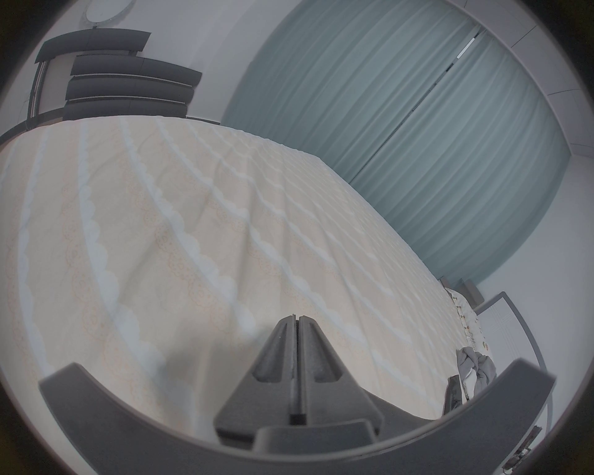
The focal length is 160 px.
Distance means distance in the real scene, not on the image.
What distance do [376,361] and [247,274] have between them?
196mm

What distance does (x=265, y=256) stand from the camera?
17.9 centimetres

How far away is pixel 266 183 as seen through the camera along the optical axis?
0.986 feet

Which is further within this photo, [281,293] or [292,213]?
[292,213]

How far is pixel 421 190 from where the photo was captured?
3.471 feet

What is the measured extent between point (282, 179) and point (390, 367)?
410 mm

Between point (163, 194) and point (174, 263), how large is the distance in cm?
9.3

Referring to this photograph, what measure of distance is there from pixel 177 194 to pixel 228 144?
25.4cm

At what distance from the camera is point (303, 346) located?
66mm

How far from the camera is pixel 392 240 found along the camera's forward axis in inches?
26.97

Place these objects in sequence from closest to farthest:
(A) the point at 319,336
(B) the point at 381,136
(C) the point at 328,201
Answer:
(A) the point at 319,336 < (C) the point at 328,201 < (B) the point at 381,136

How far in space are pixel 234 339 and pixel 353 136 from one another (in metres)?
1.463

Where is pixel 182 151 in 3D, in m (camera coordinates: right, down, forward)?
(-0.195, -0.148, 0.220)

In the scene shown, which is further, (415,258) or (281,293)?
(415,258)

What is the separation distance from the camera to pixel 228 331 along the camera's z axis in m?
0.105

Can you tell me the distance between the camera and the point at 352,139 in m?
1.147

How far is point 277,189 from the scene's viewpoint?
31.3 centimetres

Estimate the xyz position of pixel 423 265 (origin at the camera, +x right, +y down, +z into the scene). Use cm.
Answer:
(85.4, 18.7, 89.2)

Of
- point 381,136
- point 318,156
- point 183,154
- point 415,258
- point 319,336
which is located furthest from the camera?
point 318,156

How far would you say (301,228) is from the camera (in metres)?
0.266

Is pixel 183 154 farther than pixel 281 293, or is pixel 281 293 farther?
pixel 183 154

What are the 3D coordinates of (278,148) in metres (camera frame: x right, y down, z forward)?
(-0.071, -0.358, 0.590)

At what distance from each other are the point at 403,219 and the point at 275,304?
142.4 cm
